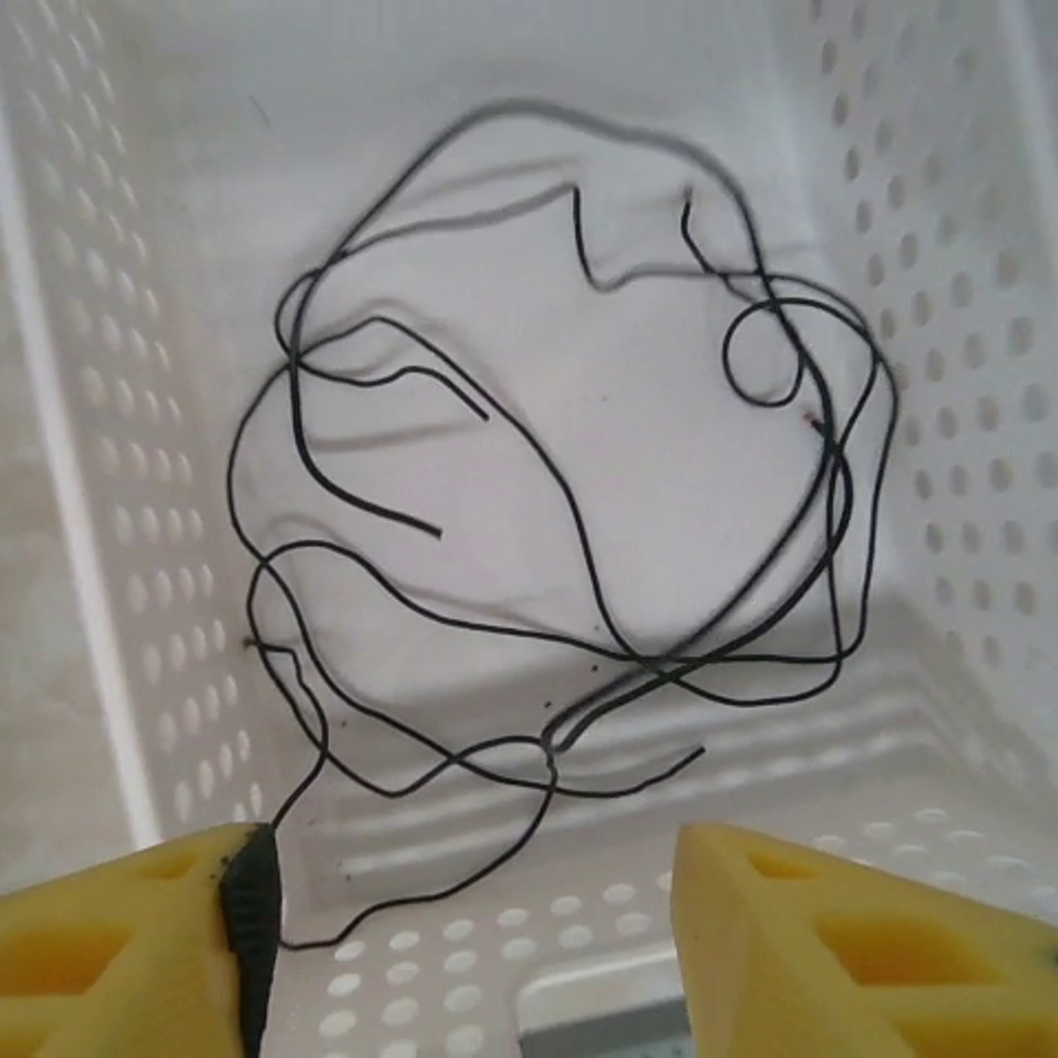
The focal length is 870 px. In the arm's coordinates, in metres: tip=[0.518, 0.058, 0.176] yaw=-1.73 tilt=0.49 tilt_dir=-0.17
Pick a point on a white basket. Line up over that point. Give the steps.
White basket: pixel (986, 759)
Spot straight below the gripper: (467, 685)
Gap right in the picture ~ 0.140 m
Gap up in the picture ~ -0.018 m
Picture right, in the arm's axes = (cos(yaw), sin(yaw)) = (cos(-1.73), sin(-1.73)) = (-0.159, -0.987)
Picture up, in the arm's axes = (-sin(yaw), cos(yaw)) = (0.987, -0.159)
Move = gap right * picture right + gap up * picture up = 0.140 * (-0.159, -0.987) + (-0.018) * (0.987, -0.159) = (-0.040, -0.135) m
Goal = tip + move = (0.518, 0.058) + (-0.040, -0.135) = (0.478, -0.077) m
Length of the move = sqrt((-0.040)**2 + (-0.135)**2) = 0.141 m
Already lined up (within 0.02 m)? 0.141 >= 0.02, so no
